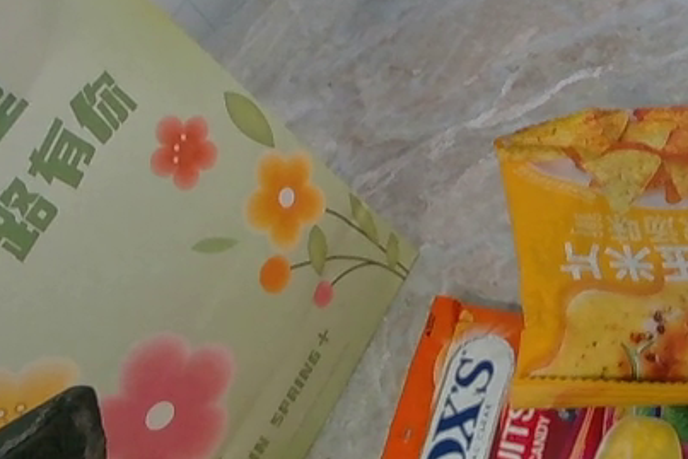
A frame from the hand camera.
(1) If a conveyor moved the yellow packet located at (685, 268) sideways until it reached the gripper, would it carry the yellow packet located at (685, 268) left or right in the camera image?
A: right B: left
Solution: B
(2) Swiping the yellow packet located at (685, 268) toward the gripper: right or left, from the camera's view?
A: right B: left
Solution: B
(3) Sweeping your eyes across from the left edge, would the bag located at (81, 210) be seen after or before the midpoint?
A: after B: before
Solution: B
